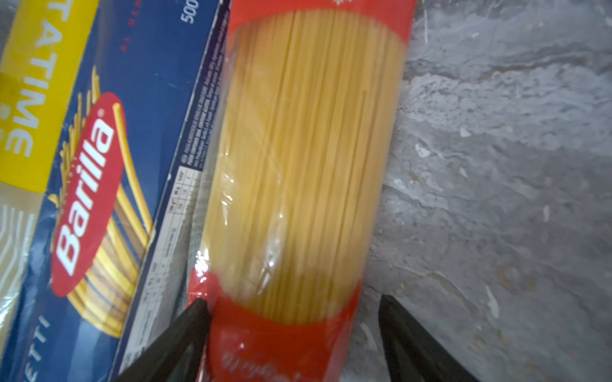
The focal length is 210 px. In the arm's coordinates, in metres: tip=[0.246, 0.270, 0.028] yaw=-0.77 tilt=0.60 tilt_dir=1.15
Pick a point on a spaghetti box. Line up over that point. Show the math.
Spaghetti box: pixel (107, 256)
Where the gripper would land: (288, 309)
Offset right in the image ≈ -0.071 m
Offset up in the image ≈ 0.023 m
Image right, in the arm's axes = (cos(yaw), sin(yaw)) = (cos(-0.77), sin(-0.77)) = (0.718, -0.696)
Image up, in the arm's axes = (-sin(yaw), cos(yaw)) = (0.696, 0.718)
Move = offset right × image right + offset up × image up = -0.071 × (0.718, -0.696) + 0.023 × (0.696, 0.718) = (-0.035, 0.066) m
Goal = tip + move = (0.246, 0.270) + (-0.035, 0.066) = (0.211, 0.336) m
Distance to move = √((-0.035)² + 0.066²) = 0.075 m
Lined up already (within 0.02 m)? 0.075 ≥ 0.02, so no
